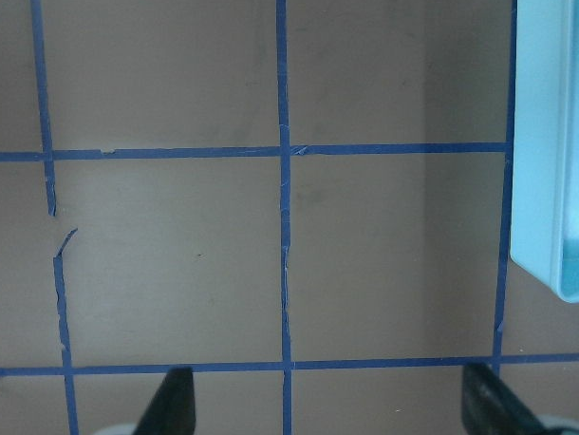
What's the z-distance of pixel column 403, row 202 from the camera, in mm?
The depth is 472 mm.

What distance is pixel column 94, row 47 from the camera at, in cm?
Depth: 44.3 cm.

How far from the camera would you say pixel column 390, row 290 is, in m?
Estimated at 0.487 m.

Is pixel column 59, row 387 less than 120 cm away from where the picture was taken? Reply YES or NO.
YES

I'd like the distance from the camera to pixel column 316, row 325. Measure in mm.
Depth: 493 mm.

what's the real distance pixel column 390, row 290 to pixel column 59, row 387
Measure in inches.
Around 15.4 in.

